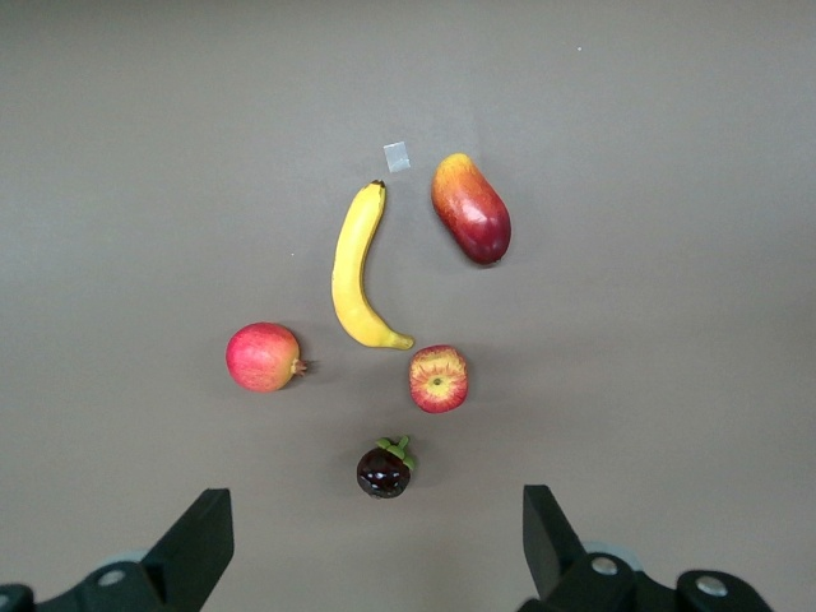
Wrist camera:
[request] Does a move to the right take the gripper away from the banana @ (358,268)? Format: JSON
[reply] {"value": true}
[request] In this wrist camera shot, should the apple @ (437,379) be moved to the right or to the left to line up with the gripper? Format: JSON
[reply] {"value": "left"}
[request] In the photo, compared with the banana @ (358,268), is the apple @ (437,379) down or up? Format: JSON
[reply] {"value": "down"}
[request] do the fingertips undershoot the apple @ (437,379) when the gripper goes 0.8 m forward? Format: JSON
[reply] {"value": false}
